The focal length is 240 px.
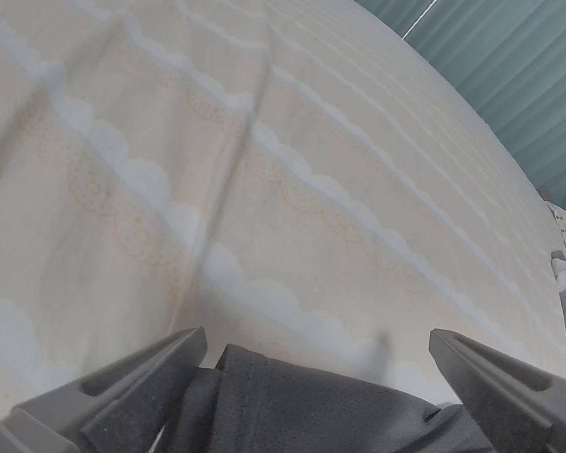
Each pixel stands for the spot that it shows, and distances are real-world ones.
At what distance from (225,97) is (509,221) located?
46.0cm

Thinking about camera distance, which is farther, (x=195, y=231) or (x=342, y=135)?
(x=342, y=135)

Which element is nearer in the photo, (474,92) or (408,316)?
(408,316)

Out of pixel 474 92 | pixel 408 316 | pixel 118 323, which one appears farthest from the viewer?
pixel 474 92

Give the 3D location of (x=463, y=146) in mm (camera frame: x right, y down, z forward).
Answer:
(325, -146, 359)

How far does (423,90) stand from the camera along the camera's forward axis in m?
0.415

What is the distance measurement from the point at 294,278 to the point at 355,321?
38 mm

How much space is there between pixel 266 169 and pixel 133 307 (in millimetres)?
92

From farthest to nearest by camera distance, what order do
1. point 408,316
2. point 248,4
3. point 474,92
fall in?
point 474,92 → point 248,4 → point 408,316

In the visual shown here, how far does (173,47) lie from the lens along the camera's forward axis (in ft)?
0.485

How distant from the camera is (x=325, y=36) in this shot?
0.300m

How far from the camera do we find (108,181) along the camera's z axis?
0.302 ft

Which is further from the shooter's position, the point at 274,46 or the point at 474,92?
the point at 474,92

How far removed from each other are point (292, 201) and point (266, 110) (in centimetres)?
7.2

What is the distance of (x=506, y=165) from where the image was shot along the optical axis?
1.882 feet

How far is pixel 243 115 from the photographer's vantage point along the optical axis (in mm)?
142

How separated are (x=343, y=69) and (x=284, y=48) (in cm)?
8.1

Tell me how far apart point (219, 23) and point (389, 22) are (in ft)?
4.420

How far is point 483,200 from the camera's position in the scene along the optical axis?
11.09 inches

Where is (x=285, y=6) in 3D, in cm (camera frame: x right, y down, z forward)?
(-0.8, -34.7, 30.5)

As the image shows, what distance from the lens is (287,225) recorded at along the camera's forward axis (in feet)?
0.404

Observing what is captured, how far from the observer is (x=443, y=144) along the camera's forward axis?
301 millimetres

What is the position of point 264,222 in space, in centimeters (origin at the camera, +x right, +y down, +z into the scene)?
(-0.9, -0.2, 11.9)
